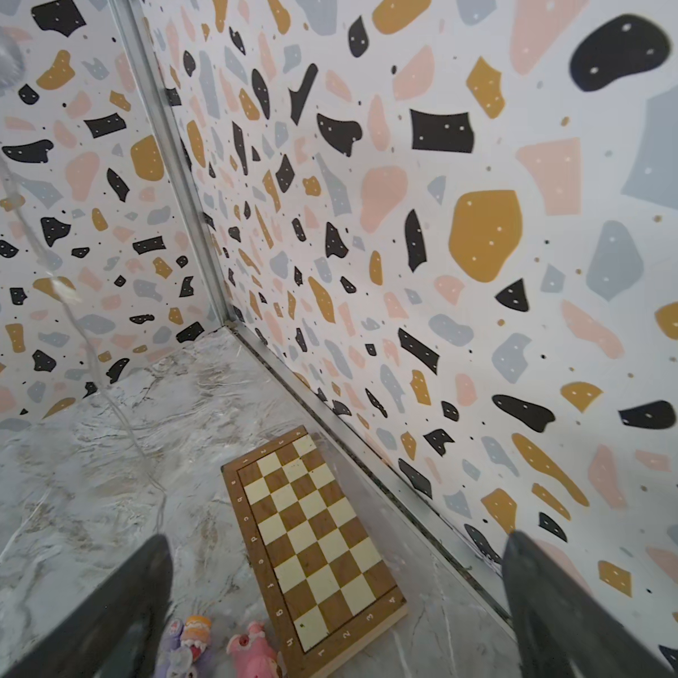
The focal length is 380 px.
To center the gripper on the pink toy seen at (250, 651), go left or right? Reply in plain English.
Answer: Looks like left.
Question for the scene: gripper goes 20 centimetres ahead in its facing direction — is the pink toy seen at (250, 651) still beyond it? Return a boolean.
Answer: False
Compute the distance from the fingertips to the tan-and-cream chessboard seen at (333, 599). Reply in plain English.
Answer: Estimated at 32.8 centimetres.
